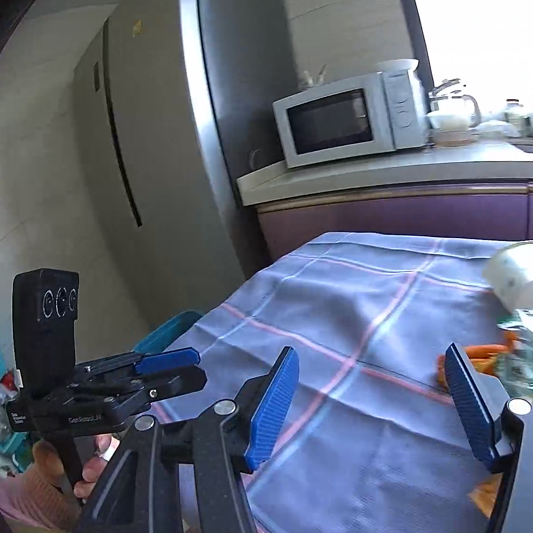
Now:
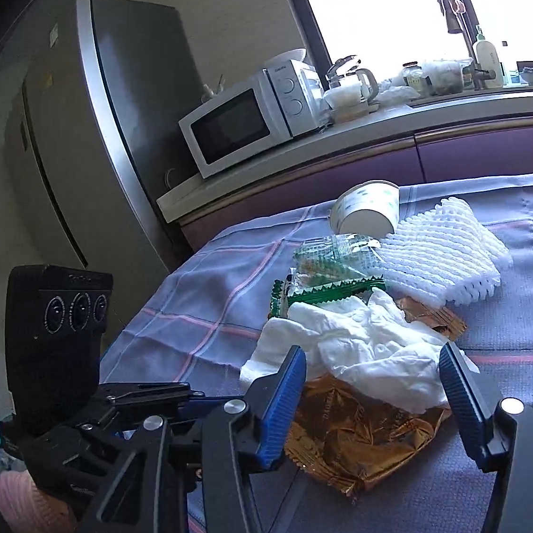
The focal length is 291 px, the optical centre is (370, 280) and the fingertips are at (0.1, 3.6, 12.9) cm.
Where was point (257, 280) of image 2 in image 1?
[398, 315]
